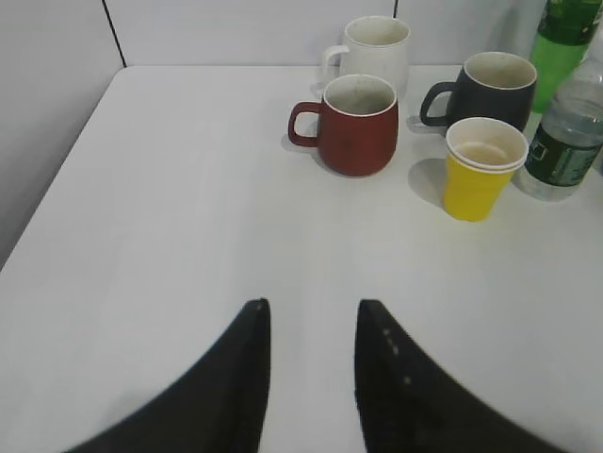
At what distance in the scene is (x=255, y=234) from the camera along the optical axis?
0.455 metres

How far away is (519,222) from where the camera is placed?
18.29 inches

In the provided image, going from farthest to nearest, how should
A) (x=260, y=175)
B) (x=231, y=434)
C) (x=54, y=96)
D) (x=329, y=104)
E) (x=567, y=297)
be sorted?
(x=54, y=96)
(x=260, y=175)
(x=329, y=104)
(x=567, y=297)
(x=231, y=434)

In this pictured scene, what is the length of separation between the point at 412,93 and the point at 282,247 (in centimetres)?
31.7

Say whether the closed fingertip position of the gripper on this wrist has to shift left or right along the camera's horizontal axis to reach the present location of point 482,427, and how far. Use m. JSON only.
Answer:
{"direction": "right", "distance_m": 0.023}

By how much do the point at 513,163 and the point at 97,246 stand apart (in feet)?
1.278

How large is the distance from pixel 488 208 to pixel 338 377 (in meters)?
0.225

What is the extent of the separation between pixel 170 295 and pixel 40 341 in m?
0.105

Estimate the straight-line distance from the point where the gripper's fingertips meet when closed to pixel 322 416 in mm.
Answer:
243

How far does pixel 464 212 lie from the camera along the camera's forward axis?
0.459 metres

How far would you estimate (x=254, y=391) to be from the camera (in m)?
0.095

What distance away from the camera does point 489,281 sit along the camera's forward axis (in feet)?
1.358

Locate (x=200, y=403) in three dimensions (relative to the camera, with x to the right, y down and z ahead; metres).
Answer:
(-0.016, 0.030, 0.073)

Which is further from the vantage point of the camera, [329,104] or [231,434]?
[329,104]

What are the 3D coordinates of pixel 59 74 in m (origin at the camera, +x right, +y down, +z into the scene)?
(-0.296, -0.167, 0.573)

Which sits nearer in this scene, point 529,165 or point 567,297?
point 567,297

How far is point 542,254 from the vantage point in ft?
1.428

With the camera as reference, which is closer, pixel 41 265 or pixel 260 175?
pixel 41 265

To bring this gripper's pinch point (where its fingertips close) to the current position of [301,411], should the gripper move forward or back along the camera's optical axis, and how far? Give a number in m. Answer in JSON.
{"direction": "forward", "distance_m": 0.218}

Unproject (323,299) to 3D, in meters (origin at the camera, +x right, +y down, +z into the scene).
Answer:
(0.019, 0.077, 0.403)

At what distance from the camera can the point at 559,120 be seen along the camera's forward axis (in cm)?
42.7

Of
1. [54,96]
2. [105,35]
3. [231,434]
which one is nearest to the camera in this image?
[231,434]

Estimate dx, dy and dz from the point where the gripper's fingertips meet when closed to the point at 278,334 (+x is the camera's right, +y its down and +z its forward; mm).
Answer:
(-22, 66, 261)

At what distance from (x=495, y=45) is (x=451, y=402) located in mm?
689

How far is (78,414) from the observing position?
33.8cm

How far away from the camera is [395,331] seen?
0.321ft

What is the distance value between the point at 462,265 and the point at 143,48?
1.740 ft
